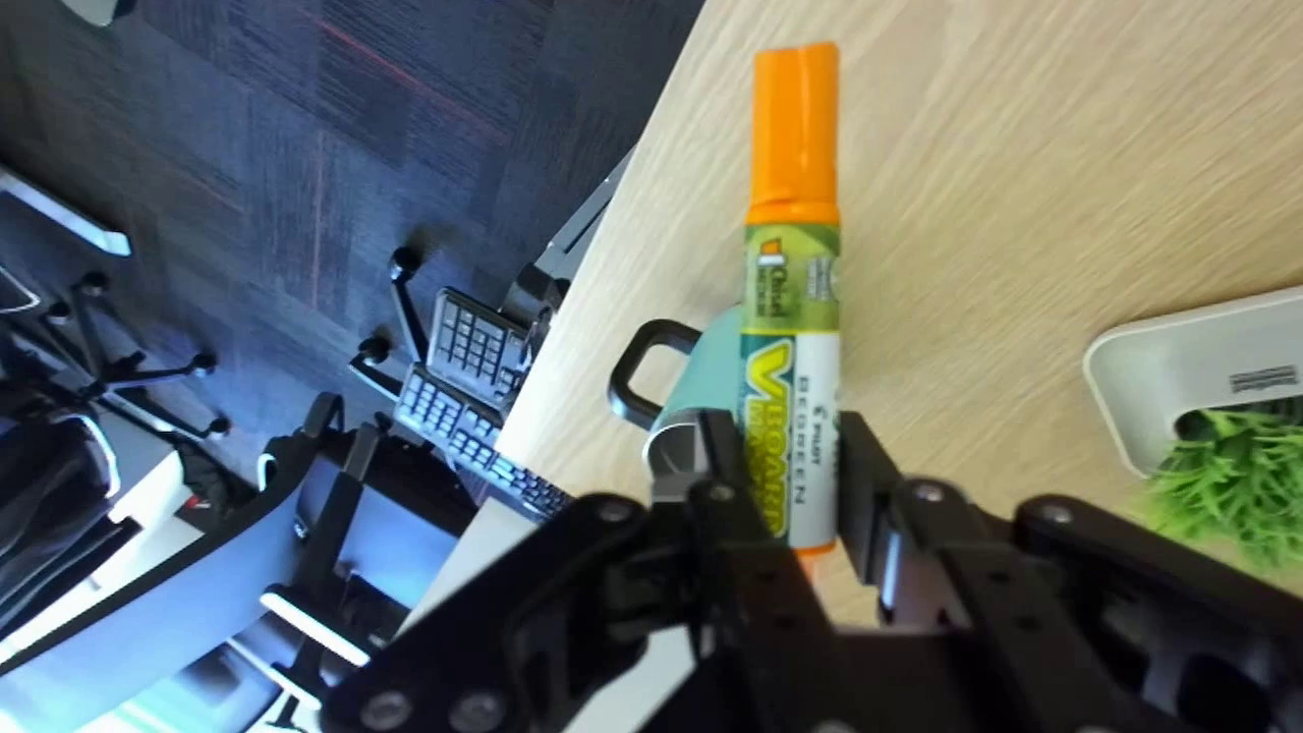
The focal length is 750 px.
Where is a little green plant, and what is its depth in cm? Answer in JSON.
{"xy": [1228, 480], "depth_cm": 35.7}
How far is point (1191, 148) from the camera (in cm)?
31.8
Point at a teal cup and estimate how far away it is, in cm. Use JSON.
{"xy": [703, 390], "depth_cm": 41.2}
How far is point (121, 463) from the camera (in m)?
2.693
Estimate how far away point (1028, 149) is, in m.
0.343
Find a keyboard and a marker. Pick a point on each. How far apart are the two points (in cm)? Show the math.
Keyboard: at (441, 413), depth: about 94.9 cm
Marker: at (794, 217), depth: about 14.7 cm
Difference in the image plane: about 30.8 cm
Depth difference = 94.9 - 14.7 = 80.2 cm
Distance = sqrt(difference in the image plane^2 + depth difference^2) = sqrt(30.8^2 + 80.2^2) = 85.9 cm
